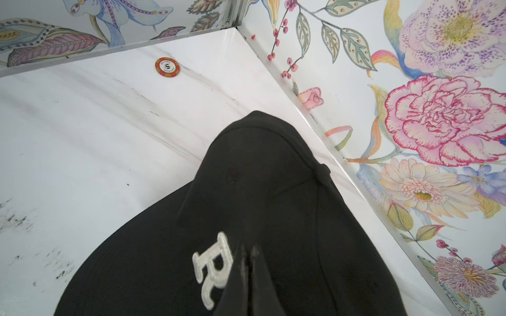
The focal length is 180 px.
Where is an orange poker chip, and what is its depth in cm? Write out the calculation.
Location: (167, 67)
Opposite edges: (167, 57), (167, 77)
Size in the image = 77 - 57 = 20 px
Actual size ≈ 3.7 cm
Distance from the camera = focal length * actual size / size in the image = 180 * 3.7 / 20 = 33.3 cm
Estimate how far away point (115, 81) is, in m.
0.277
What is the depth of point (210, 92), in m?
0.332
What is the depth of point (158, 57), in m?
0.318
